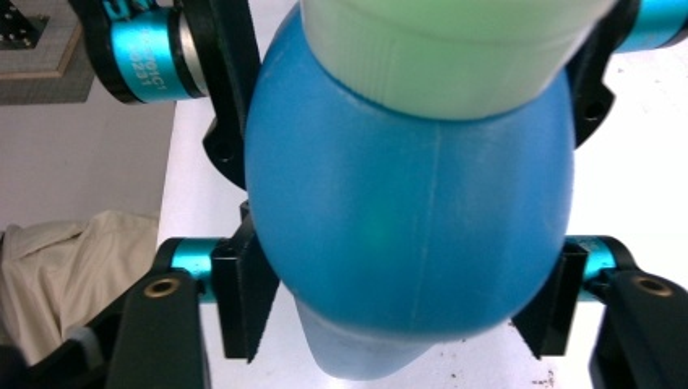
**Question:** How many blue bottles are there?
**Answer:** There is one blue bottle.

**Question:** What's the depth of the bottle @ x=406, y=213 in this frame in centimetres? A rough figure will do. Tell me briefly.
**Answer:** The depth at the bottle @ x=406, y=213 is 5 cm.

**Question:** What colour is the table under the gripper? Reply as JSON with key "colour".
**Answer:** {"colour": "white"}

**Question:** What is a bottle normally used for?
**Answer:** A bottle is normally used for holding liquids.

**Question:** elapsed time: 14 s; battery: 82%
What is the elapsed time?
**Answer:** The elapsed time is 14 s.

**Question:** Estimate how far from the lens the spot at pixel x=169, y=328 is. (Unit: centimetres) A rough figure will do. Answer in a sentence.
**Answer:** Measured from the camera, the spot at pixel x=169, y=328 is 5 cm away.

